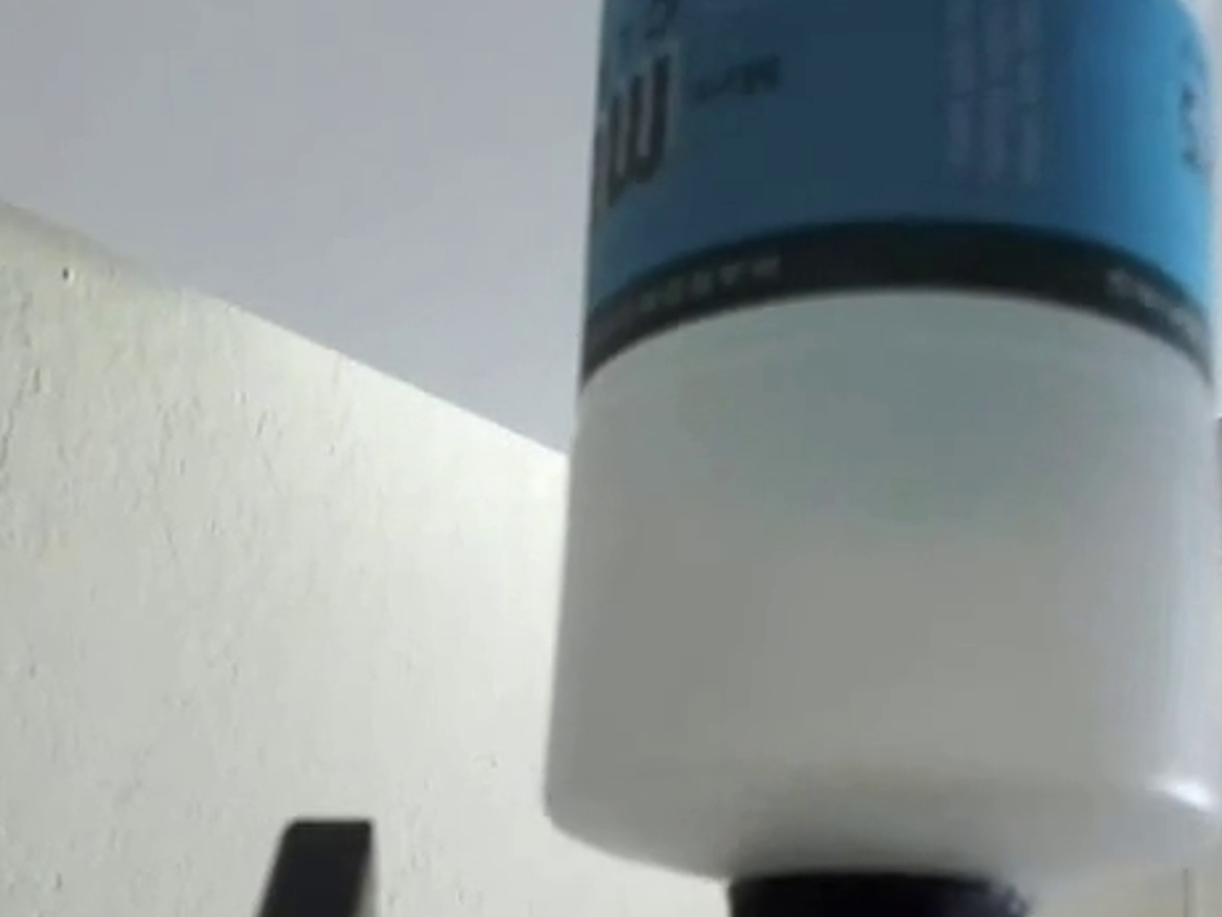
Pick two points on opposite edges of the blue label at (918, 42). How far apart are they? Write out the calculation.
True size: about 5.8 cm
Opposite edges: (601, 38), (1208, 46)
Size in pixels = sqrt((1208 - 601)^2 + (46 - 38)^2) = 607 px
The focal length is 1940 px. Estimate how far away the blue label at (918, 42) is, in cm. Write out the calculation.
Distance = focal length * true size / size in pixels = 1940 * 5.8 / 607 = 18.5 cm
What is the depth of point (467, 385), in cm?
51.6
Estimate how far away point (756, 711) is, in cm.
16.4
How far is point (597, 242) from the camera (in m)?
0.191
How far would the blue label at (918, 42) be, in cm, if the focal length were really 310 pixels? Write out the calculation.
Distance = focal length * true size / size in pixels = 310 * 5.8 / 607 = 3.0 cm
